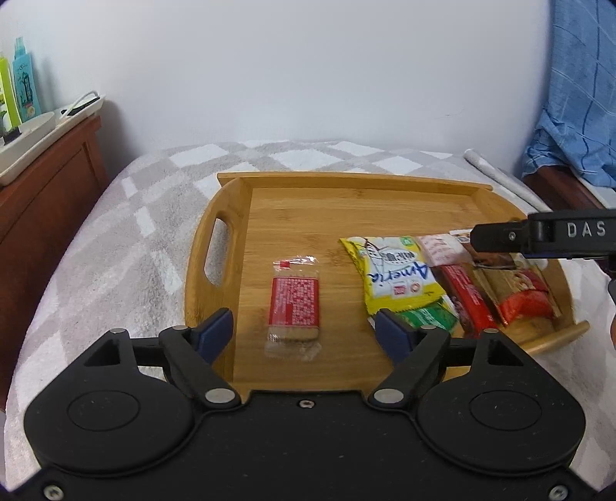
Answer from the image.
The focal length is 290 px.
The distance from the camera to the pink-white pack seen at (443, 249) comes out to 24.4 cm.
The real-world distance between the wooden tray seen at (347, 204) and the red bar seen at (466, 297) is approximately 16.5 cm.
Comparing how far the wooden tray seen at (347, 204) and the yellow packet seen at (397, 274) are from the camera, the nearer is the yellow packet.
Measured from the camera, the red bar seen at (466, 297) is 20.7 cm away.
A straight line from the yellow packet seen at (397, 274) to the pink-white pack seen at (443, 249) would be 6.1 cm long.
